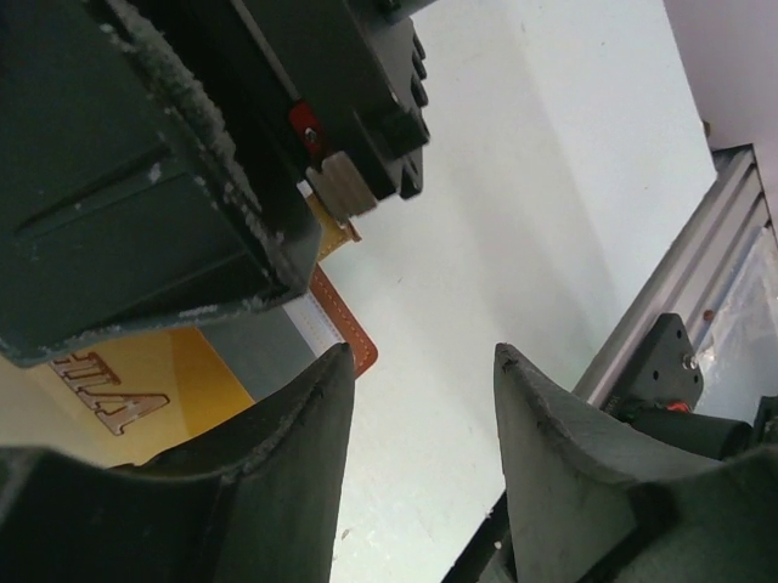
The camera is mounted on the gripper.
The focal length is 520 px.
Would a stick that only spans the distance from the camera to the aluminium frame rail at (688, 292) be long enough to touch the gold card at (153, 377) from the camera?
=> yes
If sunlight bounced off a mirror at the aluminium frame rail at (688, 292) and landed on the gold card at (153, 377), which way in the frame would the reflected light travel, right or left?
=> left
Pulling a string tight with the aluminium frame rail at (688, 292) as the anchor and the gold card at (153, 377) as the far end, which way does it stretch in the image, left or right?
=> left
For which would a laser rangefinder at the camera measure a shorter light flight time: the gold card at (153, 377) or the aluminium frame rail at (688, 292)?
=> the gold card
